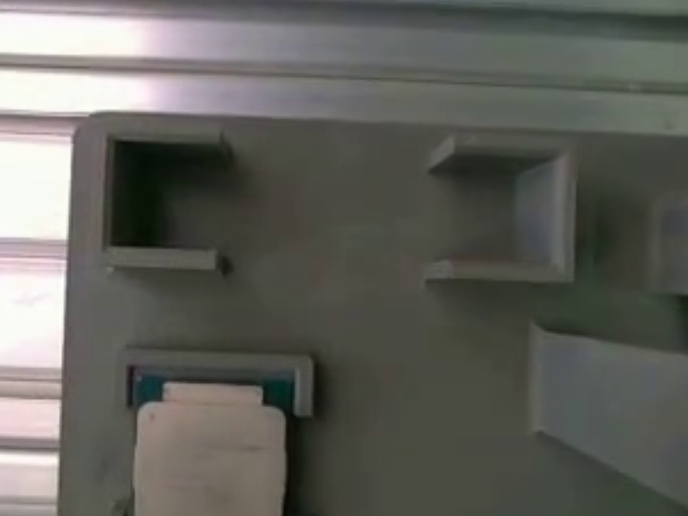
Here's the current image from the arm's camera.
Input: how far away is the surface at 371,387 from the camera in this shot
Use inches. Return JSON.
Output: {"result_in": 10.9}
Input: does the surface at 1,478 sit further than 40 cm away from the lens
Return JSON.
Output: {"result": false}
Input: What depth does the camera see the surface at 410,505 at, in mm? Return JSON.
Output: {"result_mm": 277}
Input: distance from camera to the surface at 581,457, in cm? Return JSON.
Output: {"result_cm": 28.2}
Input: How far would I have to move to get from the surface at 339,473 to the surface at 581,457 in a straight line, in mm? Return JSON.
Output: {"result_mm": 74}
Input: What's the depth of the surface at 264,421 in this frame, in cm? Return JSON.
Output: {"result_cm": 25.9}
